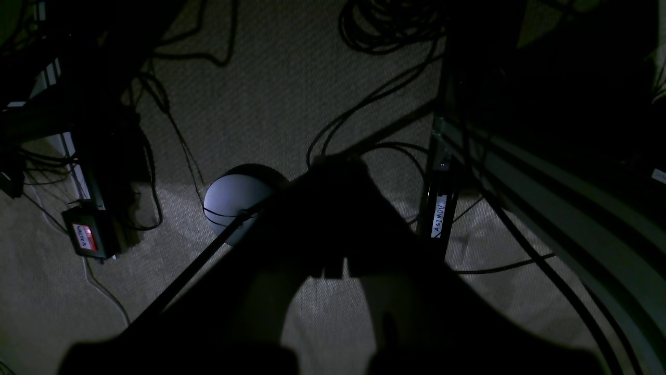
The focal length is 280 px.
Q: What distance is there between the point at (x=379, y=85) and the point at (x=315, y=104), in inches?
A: 6.1 inches
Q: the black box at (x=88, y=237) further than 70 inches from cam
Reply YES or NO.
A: NO
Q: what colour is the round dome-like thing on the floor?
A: It's a pale grey-white.
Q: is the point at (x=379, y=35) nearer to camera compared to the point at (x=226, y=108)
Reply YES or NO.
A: YES
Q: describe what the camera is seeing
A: A dim view of a greyish textured surface with loose black cables, a pale round object, dark equipment along the sides and the black silhouette of a gripper at the bottom centre.
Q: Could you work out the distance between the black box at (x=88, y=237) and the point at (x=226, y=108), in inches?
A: 20.2 inches
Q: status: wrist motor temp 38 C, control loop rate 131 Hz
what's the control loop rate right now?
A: The control loop is running at 131 Hz.
